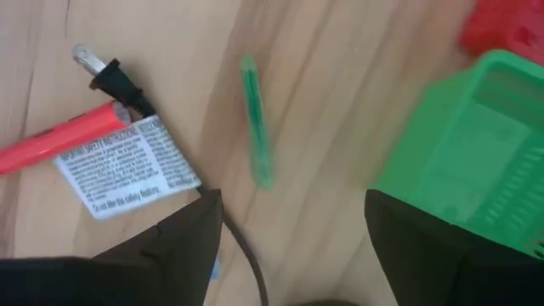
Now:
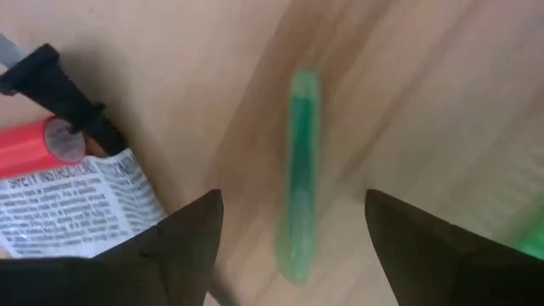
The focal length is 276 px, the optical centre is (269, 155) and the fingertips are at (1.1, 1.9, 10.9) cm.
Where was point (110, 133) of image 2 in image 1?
[146, 105]
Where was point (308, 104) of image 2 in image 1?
[251, 73]
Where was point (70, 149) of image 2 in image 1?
[123, 119]
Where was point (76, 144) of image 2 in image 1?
[126, 117]
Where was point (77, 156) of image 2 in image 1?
[128, 122]
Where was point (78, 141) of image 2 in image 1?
[127, 115]
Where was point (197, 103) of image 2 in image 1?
[193, 83]
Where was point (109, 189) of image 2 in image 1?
[146, 144]
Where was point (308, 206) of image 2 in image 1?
[264, 135]
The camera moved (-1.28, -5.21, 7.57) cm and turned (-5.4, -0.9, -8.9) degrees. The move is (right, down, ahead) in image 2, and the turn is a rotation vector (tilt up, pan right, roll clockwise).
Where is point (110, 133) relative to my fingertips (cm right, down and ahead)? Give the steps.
In image 1: (146, 105)
Lens distortion: small
Corrected for the turn = (146, 105) rotated by (5.4, 0.9, 8.9) degrees = (160, 59)
Shift in y = 59 - 133 = -74 px
Pixels from centre = 59 - 155 = -96 px
Depth = (focal length * move down - pixels from centre * move ahead) / shift = (276 * (-5.21) - (-96) * 7.57) / (-74) = (-1437.96 - (-726.72)) / (-74) = -711.24 / (-74) = 9.6 cm
Right of the camera = (x - centre x) * depth / focal length = (110 - 269) * 9.6 / 276 = -5.5 cm
Down from the camera = (y - centre y) * depth / focal length = (133 - 155) * 9.6 / 276 = -0.8 cm
Offset = (right, down, depth) - fingertips = (-5.5, -0.8, 9.6) - (1.1, 1.9, 10.9) = (-6.6, -2.7, -1.3) cm
Between the fingers? no
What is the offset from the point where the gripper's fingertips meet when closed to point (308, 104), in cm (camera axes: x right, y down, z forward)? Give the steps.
In image 1: (251, 73)
Lens distortion: small
Corrected for the turn = (251, 73) rotated by (5.4, 0.9, 8.9) degrees = (270, 42)
Shift in y = 42 - 104 = -62 px
Pixels from centre = 42 - 155 = -113 px
Depth = (focal length * move down - pixels from centre * move ahead) / shift = (276 * (-5.21) - (-113) * 7.57) / (-62) = (-1437.96 - (-855.41)) / (-62) = -582.55 / (-62) = 9.4 cm
Right of the camera = (x - centre x) * depth / focal length = (308 - 269) * 9.4 / 276 = 1.3 cm
Down from the camera = (y - centre y) * depth / focal length = (104 - 155) * 9.4 / 276 = -1.7 cm
Offset = (right, down, depth) - fingertips = (1.3, -1.7, 9.4) - (1.1, 1.9, 10.9) = (0.2, -3.6, -1.5) cm
Between the fingers? no
